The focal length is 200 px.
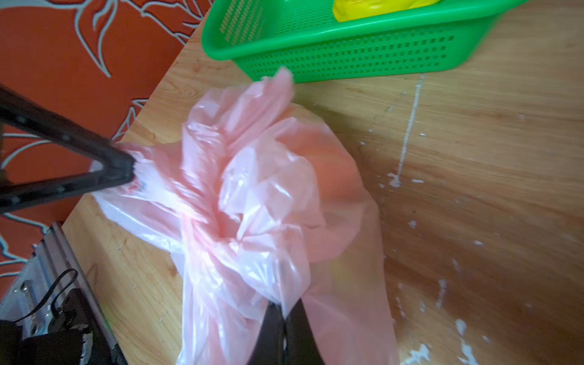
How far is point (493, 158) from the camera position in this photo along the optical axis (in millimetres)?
196

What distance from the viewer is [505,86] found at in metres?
0.213

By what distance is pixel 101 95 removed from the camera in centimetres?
46.3

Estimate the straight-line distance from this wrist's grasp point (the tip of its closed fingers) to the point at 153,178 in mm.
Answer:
94

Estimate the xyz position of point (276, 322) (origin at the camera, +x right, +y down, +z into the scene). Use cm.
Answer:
(-0.3, 4.6, 6.9)

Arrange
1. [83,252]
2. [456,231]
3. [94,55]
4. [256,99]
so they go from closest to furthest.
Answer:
[256,99] < [456,231] < [83,252] < [94,55]

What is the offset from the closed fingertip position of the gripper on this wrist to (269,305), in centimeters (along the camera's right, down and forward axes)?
(-0.5, -0.5, -1.7)

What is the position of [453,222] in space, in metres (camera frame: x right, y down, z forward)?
(0.157, 0.040, 0.190)

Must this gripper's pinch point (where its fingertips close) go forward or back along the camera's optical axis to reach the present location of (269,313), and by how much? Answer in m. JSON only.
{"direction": "back", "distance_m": 0.021}

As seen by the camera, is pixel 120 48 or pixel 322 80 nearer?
pixel 322 80

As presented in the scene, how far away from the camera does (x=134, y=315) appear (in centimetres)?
29.0

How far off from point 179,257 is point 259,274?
0.063 meters

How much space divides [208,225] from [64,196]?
79 millimetres

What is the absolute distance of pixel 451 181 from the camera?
202 millimetres

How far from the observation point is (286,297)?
0.080 m

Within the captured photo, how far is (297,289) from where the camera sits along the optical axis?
0.256 ft

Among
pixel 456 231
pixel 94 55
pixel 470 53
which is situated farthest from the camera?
pixel 94 55

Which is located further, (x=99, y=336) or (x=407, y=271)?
(x=99, y=336)

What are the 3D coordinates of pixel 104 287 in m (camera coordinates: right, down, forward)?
(-0.294, 0.169, 0.331)

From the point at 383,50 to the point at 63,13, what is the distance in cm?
57.1

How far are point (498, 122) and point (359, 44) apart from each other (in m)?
0.158

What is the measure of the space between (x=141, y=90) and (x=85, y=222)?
12.46 inches

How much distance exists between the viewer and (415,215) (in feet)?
0.669

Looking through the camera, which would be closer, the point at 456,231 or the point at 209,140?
the point at 209,140

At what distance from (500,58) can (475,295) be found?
0.769ft

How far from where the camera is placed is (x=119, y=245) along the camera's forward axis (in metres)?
0.352

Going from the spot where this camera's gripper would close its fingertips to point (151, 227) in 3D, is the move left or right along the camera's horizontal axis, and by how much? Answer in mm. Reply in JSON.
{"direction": "left", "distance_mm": 78}
